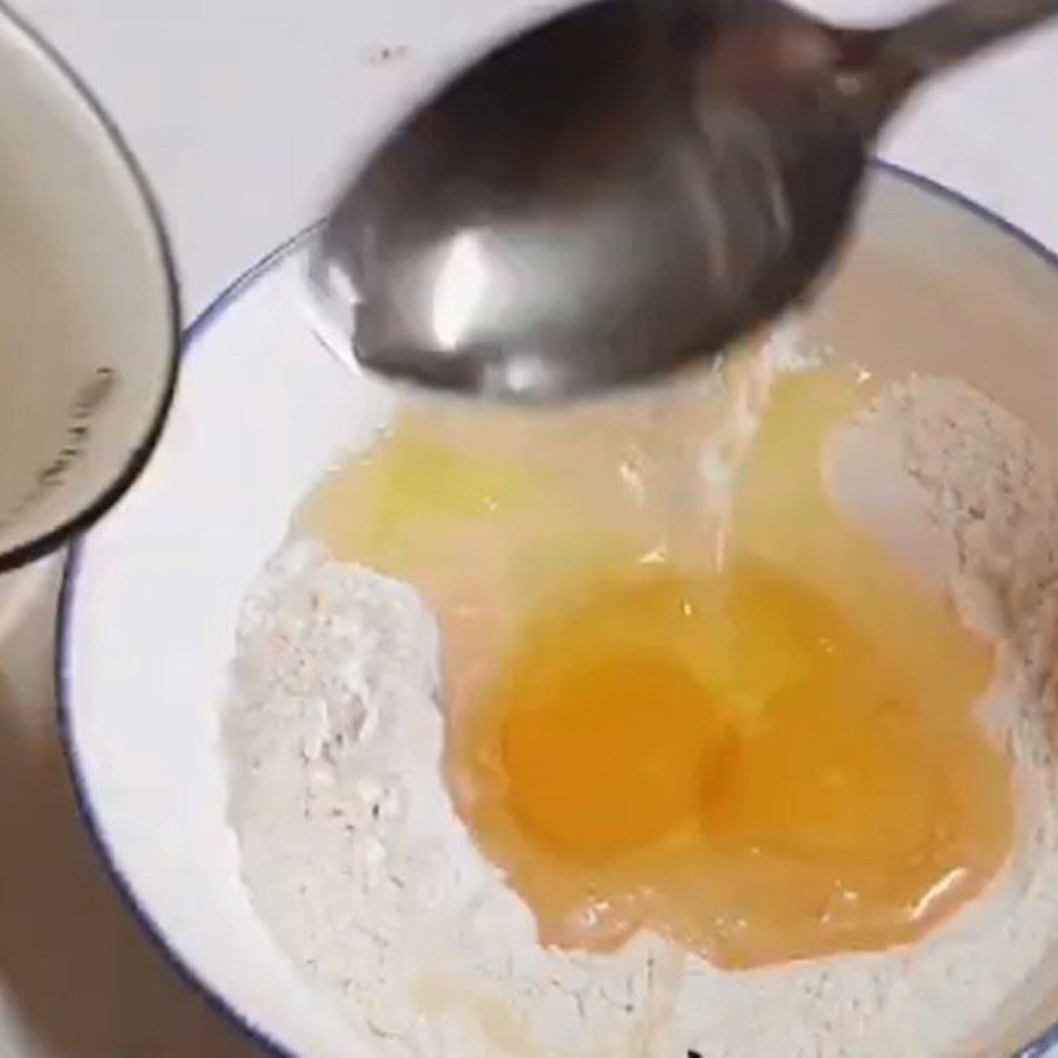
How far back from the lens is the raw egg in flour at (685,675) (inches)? 23.5in
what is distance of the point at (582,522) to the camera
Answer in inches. 23.9in
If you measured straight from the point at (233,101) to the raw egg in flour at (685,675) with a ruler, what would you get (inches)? 5.0in
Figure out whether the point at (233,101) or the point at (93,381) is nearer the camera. the point at (93,381)
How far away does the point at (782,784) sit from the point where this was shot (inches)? 22.9in
